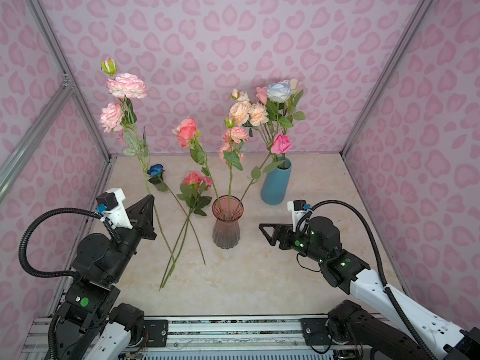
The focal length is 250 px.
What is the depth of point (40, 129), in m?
0.763
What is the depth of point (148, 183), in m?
1.127
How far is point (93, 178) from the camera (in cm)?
116.9
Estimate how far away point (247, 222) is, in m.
0.995
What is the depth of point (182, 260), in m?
0.900
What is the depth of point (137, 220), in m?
0.542
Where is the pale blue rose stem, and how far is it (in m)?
(278, 92), 0.731 m
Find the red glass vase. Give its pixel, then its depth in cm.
(228, 209), 82.8 cm
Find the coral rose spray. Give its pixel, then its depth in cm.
(232, 154), 69.9 cm
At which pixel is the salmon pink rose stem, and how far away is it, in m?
(187, 132), 0.700 m
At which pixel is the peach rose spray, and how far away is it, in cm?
(243, 111), 73.3 cm
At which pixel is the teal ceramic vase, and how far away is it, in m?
(275, 185), 1.007 m
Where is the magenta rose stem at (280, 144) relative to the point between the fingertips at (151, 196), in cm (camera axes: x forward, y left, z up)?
1.8, -33.2, 13.4
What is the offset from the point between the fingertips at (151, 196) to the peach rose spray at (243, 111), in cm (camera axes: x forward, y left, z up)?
10.3, -24.5, 24.1
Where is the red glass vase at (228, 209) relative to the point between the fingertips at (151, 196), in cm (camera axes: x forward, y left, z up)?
19.7, -20.6, -6.2
